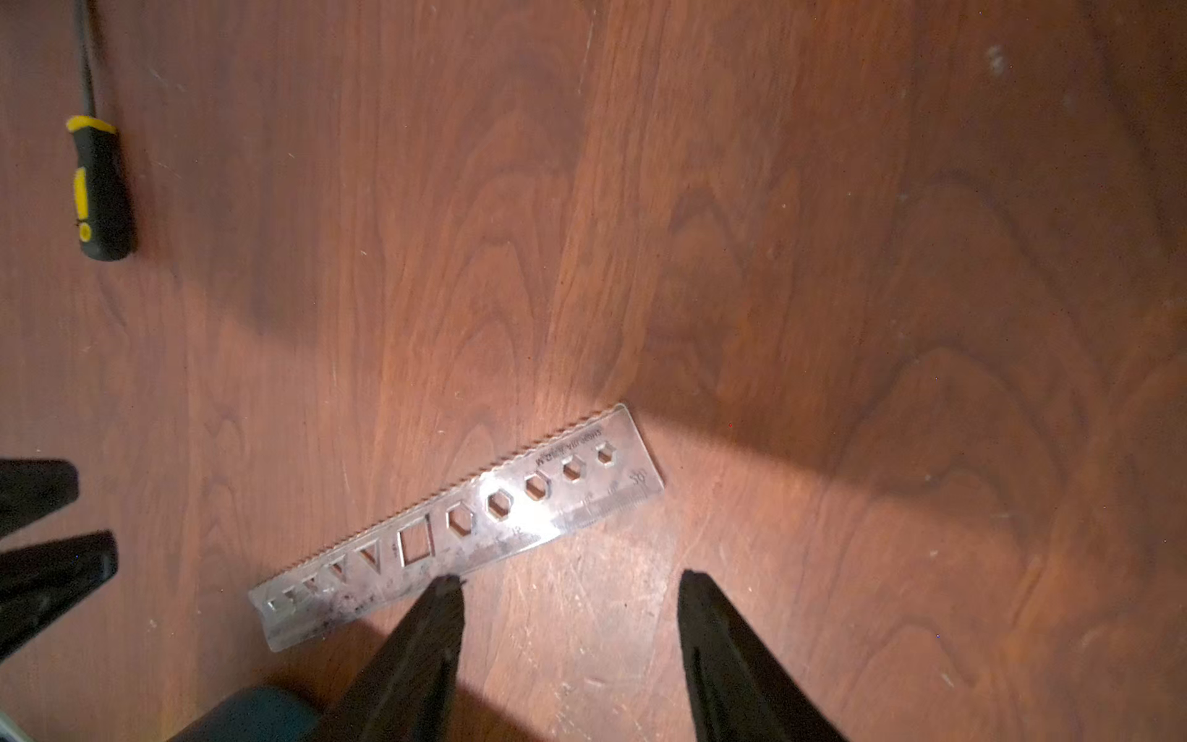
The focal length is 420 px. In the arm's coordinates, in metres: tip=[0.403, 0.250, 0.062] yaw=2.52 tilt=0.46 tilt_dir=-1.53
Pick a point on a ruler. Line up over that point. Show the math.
Ruler: pixel (587, 472)
Going straight down, the gripper lands at: (622, 509)
Error right in the picture ~ -0.013 m
Error up in the picture ~ 0.011 m
Picture right, in the arm's axes = (cos(yaw), sin(yaw)) = (cos(2.52), sin(2.52)) = (-0.813, 0.582)
Picture up, in the arm's axes = (-sin(yaw), cos(yaw)) = (-0.582, -0.813)
Move = error right * picture right + error up * picture up = -0.013 * (-0.813, 0.582) + 0.011 * (-0.582, -0.813) = (0.004, -0.017) m
New position = tip + move = (0.403, 0.250) + (0.004, -0.017) = (0.407, 0.233) m
Distance to move = sqrt(0.004**2 + (-0.017)**2) = 0.017 m
Lined up already (within 0.02 m)? 0.017 < 0.02, so yes
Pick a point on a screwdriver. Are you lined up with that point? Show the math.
Screwdriver: pixel (101, 191)
Going straight down, the gripper lands at: (622, 509)
Error right in the picture ~ -0.245 m
Error up in the picture ~ 0.112 m
Picture right, in the arm's axes = (cos(yaw), sin(yaw)) = (cos(2.52), sin(2.52)) = (-0.813, 0.582)
Picture up, in the arm's axes = (-sin(yaw), cos(yaw)) = (-0.582, -0.813)
Move = error right * picture right + error up * picture up = -0.245 * (-0.813, 0.582) + 0.112 * (-0.582, -0.813) = (0.134, -0.234) m
New position = tip + move = (0.403, 0.250) + (0.134, -0.234) = (0.537, 0.016) m
Distance to move = sqrt(0.134**2 + (-0.234)**2) = 0.270 m
Lined up (within 0.02 m)? 0.270 >= 0.02, so no
